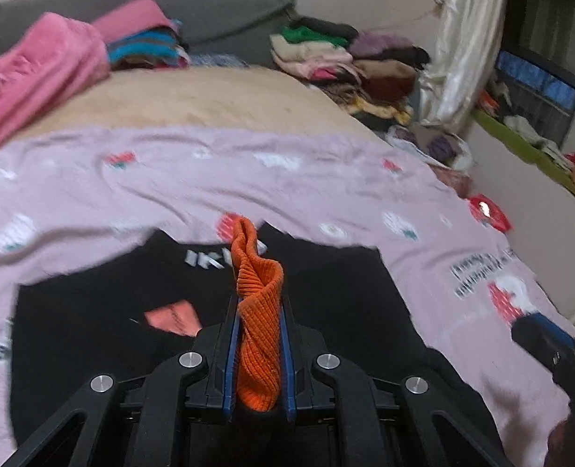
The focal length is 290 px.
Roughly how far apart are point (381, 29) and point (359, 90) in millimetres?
840

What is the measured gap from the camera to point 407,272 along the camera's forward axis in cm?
37.9

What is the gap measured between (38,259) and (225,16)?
1873 mm

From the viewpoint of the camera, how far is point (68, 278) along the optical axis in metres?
0.22

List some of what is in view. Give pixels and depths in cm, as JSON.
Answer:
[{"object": "orange ribbed cuff", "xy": [258, 312], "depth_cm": 9.8}]

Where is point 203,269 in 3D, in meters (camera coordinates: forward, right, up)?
(0.287, -0.086, -0.037)

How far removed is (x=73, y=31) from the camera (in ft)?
2.50

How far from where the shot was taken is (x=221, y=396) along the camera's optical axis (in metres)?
0.06

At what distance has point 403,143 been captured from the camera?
4.841ft

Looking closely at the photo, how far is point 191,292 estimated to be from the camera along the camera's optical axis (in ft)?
0.85

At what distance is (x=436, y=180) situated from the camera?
0.66 m

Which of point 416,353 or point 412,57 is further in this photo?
point 412,57

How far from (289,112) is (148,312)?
83.9 cm

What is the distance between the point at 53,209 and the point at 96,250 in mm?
110

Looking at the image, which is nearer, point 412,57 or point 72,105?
point 72,105

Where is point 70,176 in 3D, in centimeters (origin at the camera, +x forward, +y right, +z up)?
(34.3, -32.7, 9.0)

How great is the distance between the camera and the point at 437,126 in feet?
5.02

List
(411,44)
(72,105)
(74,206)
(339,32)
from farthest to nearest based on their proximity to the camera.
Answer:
(411,44)
(339,32)
(72,105)
(74,206)
